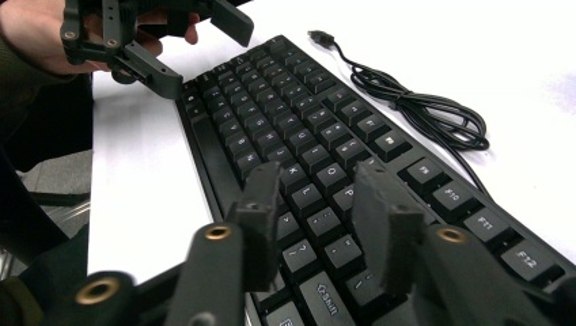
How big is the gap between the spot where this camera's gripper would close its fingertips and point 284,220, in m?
0.055

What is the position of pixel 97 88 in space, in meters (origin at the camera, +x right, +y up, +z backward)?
(-0.243, 0.095, -0.375)

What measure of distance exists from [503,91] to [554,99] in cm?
2.9

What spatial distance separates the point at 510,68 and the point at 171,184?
0.901 ft

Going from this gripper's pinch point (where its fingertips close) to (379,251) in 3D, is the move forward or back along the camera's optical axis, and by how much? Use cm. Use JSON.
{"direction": "back", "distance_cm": 3.4}

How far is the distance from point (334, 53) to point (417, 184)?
189 millimetres

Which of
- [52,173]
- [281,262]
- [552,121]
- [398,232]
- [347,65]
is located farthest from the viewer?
[52,173]

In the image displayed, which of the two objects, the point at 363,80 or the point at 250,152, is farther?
the point at 363,80

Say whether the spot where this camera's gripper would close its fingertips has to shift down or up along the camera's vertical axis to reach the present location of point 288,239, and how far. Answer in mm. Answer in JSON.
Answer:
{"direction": "down", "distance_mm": 33}

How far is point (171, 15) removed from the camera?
25.6 cm

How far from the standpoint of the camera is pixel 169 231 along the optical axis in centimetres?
19.9

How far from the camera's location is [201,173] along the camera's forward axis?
210mm

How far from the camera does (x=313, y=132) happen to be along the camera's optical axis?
20.4 centimetres

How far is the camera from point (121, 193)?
23.6 centimetres

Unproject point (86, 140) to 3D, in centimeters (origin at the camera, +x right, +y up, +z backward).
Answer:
(-81.8, 9.1, -119.1)

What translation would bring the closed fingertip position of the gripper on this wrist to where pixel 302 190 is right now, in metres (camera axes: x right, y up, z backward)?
(0.000, -0.009, -0.057)

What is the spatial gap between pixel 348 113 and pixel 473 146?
0.076 meters

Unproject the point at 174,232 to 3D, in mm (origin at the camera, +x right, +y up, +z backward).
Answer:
(-76, -47, -198)

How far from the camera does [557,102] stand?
19.2 cm

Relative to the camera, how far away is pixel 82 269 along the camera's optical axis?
277mm

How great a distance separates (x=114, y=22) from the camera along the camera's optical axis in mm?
201

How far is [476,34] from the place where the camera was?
261mm

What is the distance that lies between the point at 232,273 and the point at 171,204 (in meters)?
0.175

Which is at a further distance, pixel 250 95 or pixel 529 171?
pixel 250 95

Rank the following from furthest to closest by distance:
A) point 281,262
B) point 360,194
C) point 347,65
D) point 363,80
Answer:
point 347,65 → point 363,80 → point 281,262 → point 360,194

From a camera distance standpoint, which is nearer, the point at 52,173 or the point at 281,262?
the point at 281,262

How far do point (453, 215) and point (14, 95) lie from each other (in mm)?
381
